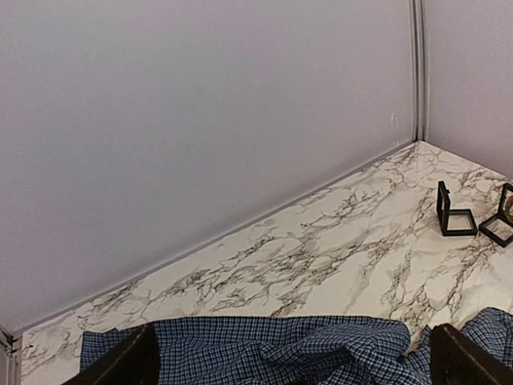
Looking through the camera, the blue checked garment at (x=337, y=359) is about 30 centimetres away.
The left-right offset of the blue checked garment with respect to the end effector is 5 centimetres right.
In gripper coordinates, the vertical delta from the gripper's pointing axis to the blue checked garment is 21 centimetres down.
